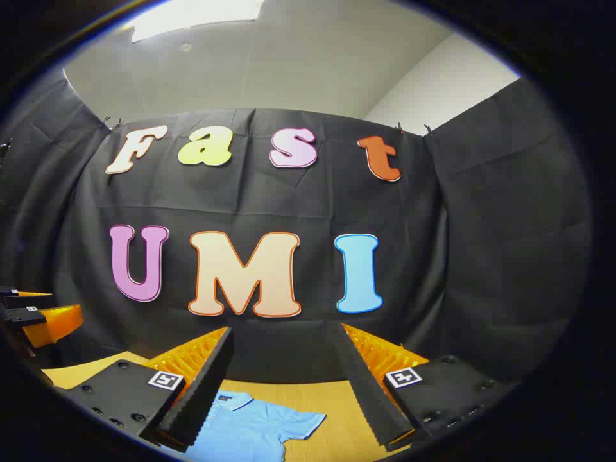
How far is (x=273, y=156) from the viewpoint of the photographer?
77.8 centimetres

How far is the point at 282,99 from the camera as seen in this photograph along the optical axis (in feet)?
6.358

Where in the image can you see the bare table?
(337,410)

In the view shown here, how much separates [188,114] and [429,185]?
128.9 cm

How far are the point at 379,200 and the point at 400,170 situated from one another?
0.271 m

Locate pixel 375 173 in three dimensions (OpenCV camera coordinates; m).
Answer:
(0.307, -0.290, 0.852)

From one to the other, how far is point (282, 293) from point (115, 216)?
68.3cm

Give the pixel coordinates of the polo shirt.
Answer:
(248, 427)

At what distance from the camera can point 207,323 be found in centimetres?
53.0

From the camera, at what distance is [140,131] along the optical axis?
646 mm

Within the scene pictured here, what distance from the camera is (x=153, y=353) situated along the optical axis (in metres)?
0.458

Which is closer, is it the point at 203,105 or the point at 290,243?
the point at 290,243

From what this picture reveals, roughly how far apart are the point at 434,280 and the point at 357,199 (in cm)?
50.6

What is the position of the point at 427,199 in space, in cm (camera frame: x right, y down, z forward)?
(57.5, -16.9, 85.1)

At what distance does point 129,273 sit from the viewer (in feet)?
1.563

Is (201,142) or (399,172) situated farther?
(399,172)

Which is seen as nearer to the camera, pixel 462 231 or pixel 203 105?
pixel 462 231

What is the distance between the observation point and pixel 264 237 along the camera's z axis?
65.4 centimetres

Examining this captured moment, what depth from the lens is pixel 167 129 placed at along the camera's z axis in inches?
27.23
